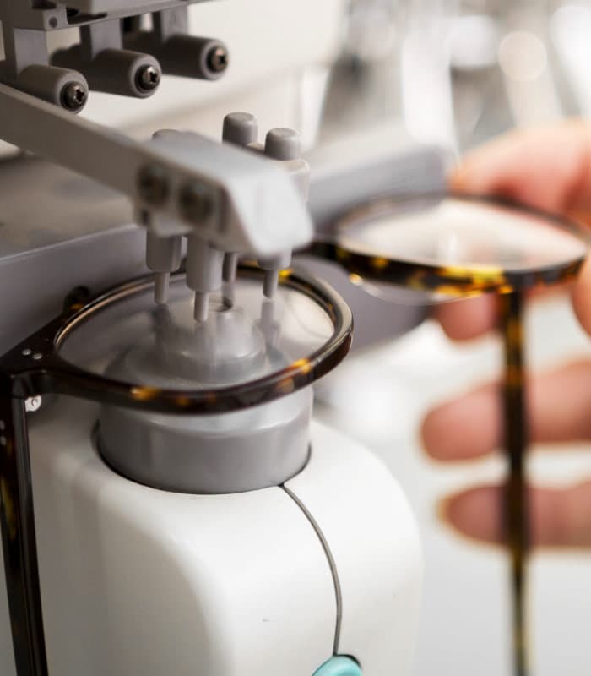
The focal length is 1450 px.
In the real world, how wide is the gray plastic post at (x=203, y=273)? Report lengths in millimetres. Digits only.
Answer:
6
What's the depth to the gray plastic post at (x=203, y=273)? Report lengths in millimetres. Digits only.
Answer:
246
What's the depth of the metal pin at (x=230, y=277) in this frame? Report lengths in millimetres. Digits only.
Answer:
266
